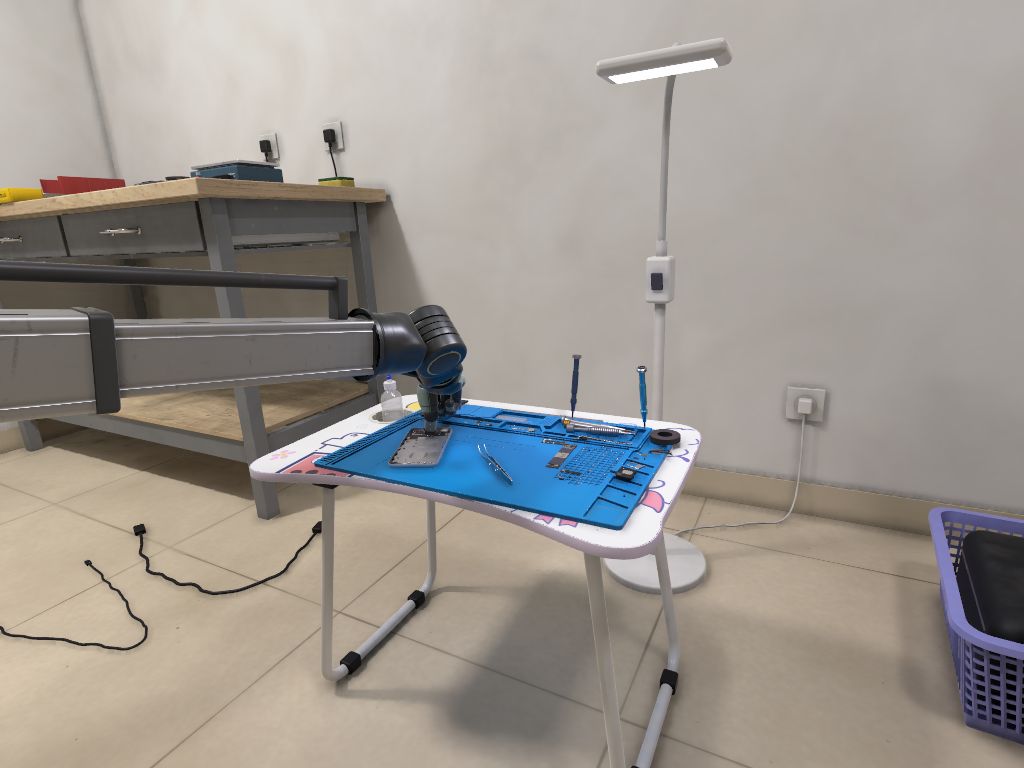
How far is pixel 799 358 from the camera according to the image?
4.481ft

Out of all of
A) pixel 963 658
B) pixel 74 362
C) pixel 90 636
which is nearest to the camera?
pixel 74 362

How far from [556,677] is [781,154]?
1213 mm

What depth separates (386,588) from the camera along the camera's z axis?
122.7 centimetres

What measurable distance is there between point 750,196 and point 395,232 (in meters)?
1.084

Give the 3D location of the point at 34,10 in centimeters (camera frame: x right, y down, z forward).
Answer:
(-185.6, -145.2, 214.8)

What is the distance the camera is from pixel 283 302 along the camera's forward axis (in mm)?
2163

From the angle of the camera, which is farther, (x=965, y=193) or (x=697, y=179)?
(x=697, y=179)

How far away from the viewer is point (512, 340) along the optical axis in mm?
1730

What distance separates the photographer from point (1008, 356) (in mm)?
1178

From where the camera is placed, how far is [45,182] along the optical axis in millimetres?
2145

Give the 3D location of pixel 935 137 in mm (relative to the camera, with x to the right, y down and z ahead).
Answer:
(874, -509, 1141)

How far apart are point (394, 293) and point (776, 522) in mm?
1357

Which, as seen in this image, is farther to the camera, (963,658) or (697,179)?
(697,179)

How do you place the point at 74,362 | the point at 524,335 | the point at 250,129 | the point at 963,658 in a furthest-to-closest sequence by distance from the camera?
the point at 250,129, the point at 524,335, the point at 963,658, the point at 74,362

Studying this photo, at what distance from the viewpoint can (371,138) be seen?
70.00 inches

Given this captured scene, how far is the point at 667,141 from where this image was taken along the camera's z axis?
101.7cm

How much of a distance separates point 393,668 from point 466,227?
4.007ft

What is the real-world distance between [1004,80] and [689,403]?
0.913 metres

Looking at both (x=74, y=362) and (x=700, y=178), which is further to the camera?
(x=700, y=178)

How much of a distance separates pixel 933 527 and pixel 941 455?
0.334m

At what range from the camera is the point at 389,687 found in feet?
3.143

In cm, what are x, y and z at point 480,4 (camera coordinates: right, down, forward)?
(-8.6, -103.3, 150.4)
